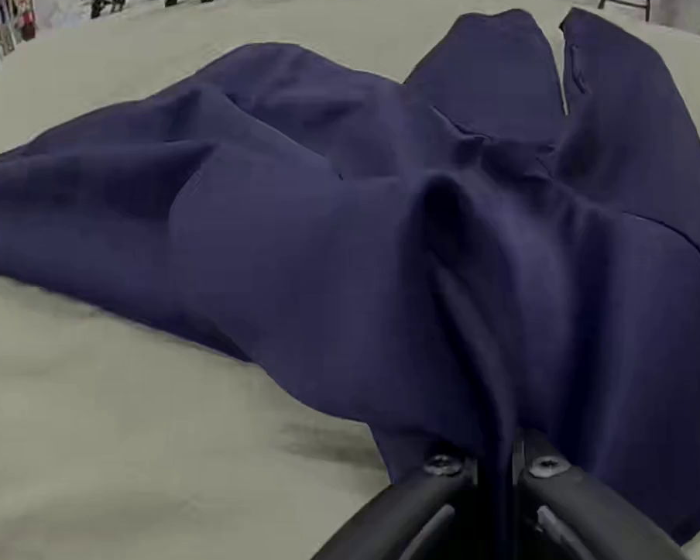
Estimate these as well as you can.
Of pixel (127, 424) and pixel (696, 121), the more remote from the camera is pixel (696, 121).
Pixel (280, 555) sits 14.3 centimeters from the camera.
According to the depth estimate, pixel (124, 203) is 26.1 centimeters from the camera.
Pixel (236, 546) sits 14.8 centimeters from the camera.
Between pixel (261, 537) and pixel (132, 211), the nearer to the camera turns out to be pixel (261, 537).
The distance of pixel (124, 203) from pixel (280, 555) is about 21.6 centimeters.
